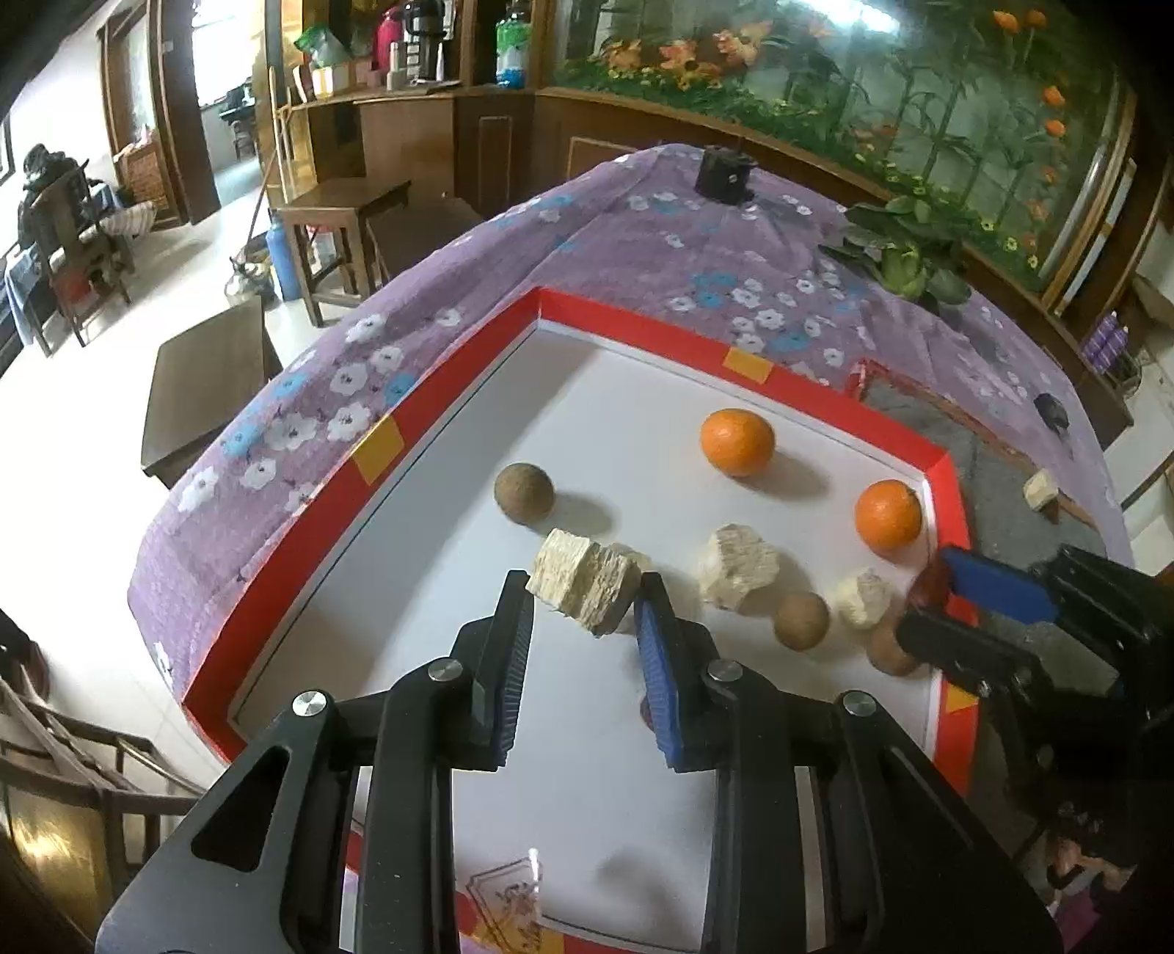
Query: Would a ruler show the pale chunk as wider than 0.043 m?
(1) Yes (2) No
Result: (2)
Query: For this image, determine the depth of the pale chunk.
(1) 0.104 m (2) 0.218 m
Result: (1)
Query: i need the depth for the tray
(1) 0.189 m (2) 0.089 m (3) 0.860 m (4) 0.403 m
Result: (1)
